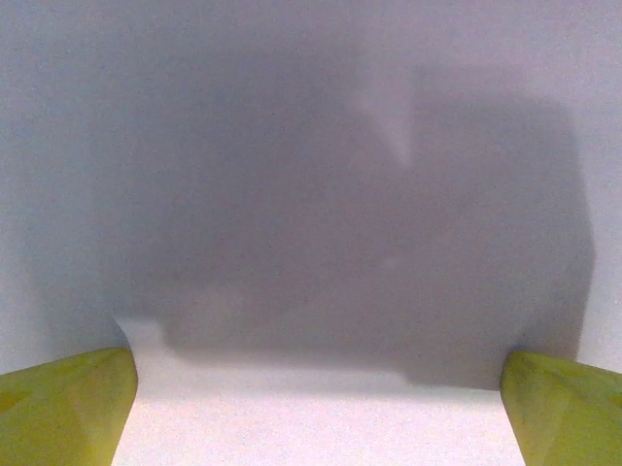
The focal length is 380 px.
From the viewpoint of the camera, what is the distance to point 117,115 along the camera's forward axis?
0.251 ft

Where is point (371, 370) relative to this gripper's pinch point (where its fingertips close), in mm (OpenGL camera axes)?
(14, 0, -1)

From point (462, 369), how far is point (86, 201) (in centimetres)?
9.7

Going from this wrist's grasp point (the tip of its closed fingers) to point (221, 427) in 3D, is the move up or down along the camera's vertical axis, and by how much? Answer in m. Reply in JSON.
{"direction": "down", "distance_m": 0.018}

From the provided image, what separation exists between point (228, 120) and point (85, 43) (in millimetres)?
31

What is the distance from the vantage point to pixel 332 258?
8.5cm

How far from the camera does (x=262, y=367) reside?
9.5cm

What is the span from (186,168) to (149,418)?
0.228 feet

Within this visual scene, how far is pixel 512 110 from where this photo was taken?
0.07 meters

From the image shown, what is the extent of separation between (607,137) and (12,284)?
136 mm

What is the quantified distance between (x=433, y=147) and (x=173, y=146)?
0.05m

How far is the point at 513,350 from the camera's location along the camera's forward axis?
3.59 inches

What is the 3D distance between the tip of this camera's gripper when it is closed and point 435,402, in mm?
32

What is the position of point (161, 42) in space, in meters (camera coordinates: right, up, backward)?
(-0.029, 0.037, -0.072)

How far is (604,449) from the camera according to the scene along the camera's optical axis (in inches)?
2.44

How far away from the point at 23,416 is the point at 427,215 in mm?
83

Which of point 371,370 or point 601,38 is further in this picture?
point 371,370

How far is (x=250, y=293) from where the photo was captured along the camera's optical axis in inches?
3.48

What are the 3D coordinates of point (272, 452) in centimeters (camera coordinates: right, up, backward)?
(-1.1, -6.1, -10.3)

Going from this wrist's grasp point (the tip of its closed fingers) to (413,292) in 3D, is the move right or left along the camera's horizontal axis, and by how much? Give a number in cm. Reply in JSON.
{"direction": "right", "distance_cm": 2.2}

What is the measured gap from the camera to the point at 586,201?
79mm

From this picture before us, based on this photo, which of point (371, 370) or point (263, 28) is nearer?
point (263, 28)

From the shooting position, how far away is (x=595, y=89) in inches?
2.86

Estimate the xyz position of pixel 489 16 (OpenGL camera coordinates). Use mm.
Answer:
(33, 40, -69)
